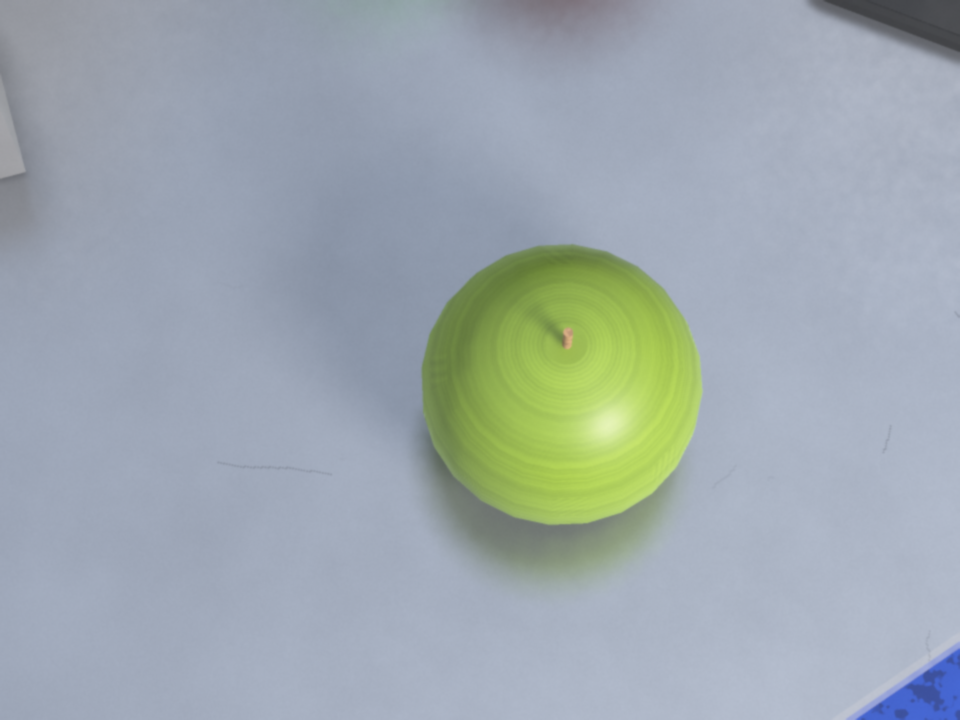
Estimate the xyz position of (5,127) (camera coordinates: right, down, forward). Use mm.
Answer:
(-135, -66, 747)

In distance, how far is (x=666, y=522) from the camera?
0.750 meters

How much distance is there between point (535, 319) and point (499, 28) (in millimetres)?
136

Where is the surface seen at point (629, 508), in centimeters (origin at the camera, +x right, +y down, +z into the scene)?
(4.3, 4.2, 75.1)

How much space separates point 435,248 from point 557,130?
52 millimetres

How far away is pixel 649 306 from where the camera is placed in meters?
0.704

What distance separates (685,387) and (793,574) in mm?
75

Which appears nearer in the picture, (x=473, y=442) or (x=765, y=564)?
(x=473, y=442)

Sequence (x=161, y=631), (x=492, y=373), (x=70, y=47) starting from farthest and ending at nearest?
(x=70, y=47)
(x=161, y=631)
(x=492, y=373)

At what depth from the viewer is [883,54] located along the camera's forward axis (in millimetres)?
796

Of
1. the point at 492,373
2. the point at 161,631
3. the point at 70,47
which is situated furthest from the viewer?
the point at 70,47

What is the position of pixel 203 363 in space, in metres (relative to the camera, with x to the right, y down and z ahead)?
(-0.080, 0.001, 0.763)

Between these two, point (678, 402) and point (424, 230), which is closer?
point (678, 402)

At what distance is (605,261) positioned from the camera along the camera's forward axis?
0.711m

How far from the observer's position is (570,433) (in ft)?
2.262

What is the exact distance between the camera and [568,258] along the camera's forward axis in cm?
70.9

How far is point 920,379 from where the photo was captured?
2.507 feet

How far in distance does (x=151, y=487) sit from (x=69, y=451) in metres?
0.026

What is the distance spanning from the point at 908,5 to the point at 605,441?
189mm

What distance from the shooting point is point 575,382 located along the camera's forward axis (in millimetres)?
689

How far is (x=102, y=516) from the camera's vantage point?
0.749m

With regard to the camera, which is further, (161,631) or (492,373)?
(161,631)

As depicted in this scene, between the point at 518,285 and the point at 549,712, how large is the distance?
12.2 cm
